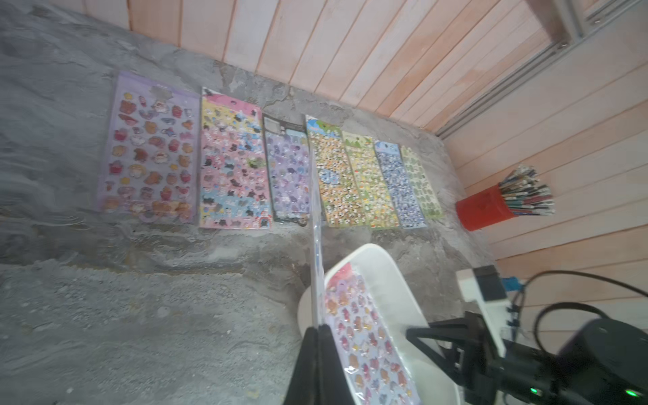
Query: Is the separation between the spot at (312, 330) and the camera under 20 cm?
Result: Yes
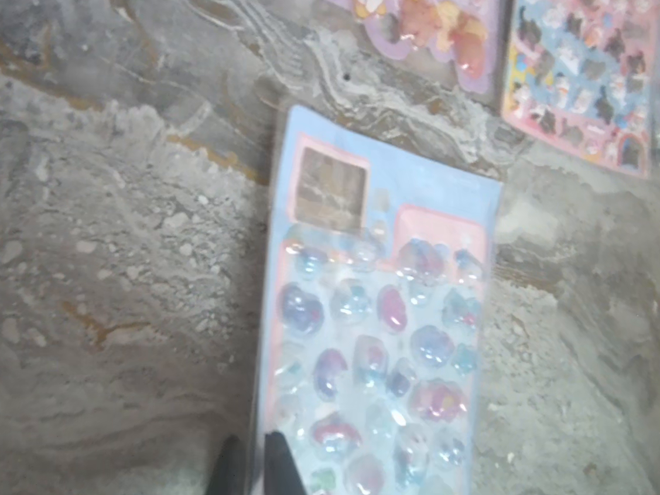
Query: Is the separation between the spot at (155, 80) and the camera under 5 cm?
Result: No
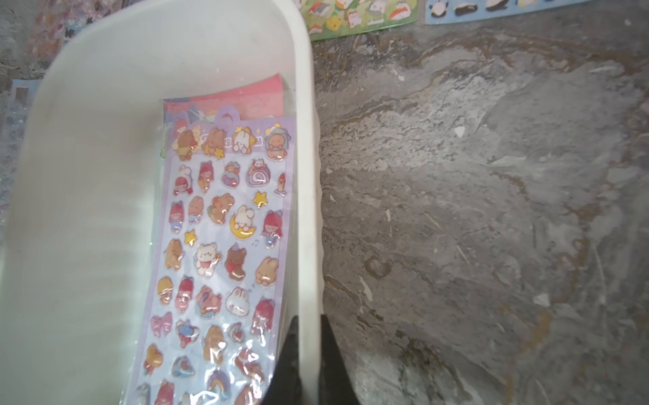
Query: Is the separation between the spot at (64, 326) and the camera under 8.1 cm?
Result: No
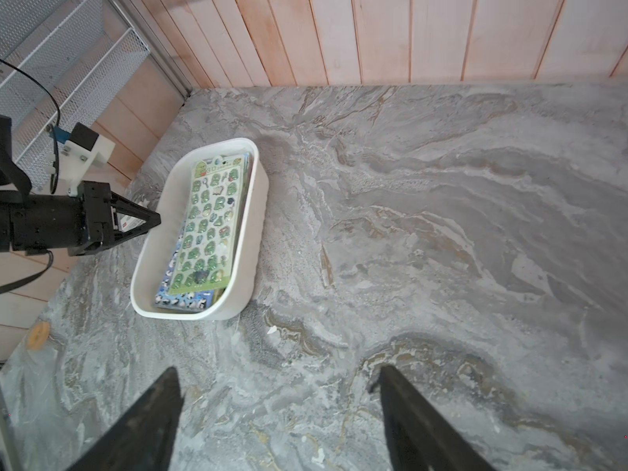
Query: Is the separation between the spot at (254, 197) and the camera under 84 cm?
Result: Yes
